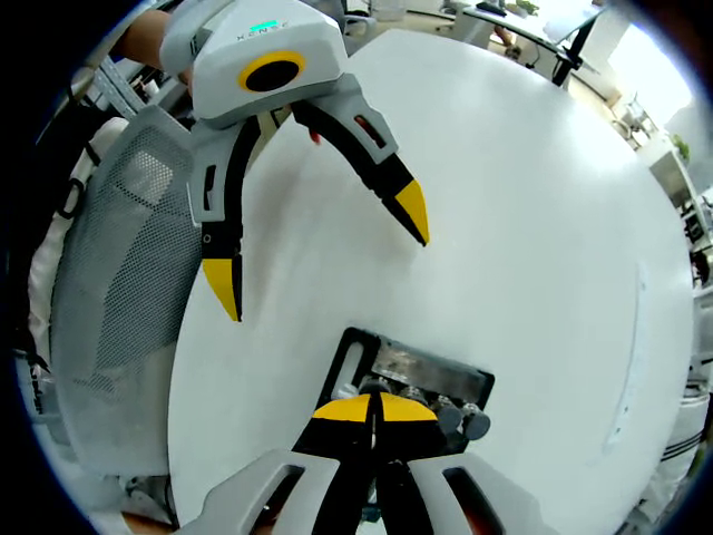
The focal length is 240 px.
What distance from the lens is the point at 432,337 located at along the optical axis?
0.192 metres

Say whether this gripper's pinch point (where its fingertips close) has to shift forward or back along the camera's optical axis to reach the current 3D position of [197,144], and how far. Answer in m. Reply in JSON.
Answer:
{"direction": "back", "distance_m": 0.032}

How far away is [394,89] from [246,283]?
12.57 inches

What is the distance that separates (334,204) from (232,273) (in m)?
0.122

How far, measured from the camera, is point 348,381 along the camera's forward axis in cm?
18.6

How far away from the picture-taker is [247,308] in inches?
7.95

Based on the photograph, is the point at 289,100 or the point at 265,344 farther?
the point at 265,344

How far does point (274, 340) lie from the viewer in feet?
0.643

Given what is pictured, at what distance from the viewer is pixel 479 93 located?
25.4 cm

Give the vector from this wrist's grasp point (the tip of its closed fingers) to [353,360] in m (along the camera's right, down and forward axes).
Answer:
(-0.015, 0.004, 0.063)

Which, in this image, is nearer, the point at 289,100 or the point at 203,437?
the point at 289,100

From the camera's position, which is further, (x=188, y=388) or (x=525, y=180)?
(x=525, y=180)

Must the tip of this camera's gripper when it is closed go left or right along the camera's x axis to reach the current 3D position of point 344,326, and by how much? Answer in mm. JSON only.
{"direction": "left", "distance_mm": 23}

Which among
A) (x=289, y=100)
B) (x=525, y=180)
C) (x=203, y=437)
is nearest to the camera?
(x=289, y=100)

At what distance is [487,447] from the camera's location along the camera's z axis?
0.167 meters

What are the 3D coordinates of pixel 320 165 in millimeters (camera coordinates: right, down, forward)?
(-50, -124, 228)

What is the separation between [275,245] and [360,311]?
0.334 feet

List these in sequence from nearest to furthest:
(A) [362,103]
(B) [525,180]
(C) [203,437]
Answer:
(A) [362,103] < (C) [203,437] < (B) [525,180]

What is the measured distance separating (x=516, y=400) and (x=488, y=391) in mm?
48

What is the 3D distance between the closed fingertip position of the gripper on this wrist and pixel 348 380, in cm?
6.8

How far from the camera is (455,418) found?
11.8 centimetres

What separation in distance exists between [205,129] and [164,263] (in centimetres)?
19.6

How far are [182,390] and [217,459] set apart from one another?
0.090m

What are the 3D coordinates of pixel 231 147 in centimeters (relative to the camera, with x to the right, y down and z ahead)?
(-7.7, -7.6, 10.2)

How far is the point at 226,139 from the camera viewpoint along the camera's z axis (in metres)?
0.099

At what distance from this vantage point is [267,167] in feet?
0.756

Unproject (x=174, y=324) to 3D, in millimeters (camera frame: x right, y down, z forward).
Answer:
(-249, 55, 226)
